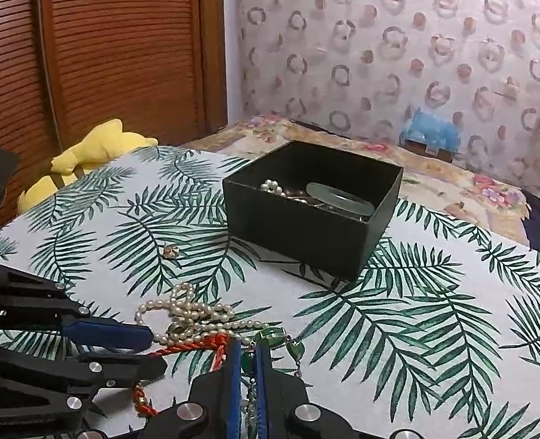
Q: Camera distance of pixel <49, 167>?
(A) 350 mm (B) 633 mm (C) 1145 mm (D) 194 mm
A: (B)
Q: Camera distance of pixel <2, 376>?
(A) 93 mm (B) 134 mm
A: (A)
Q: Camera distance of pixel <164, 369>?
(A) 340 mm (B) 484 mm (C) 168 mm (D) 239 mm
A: (C)
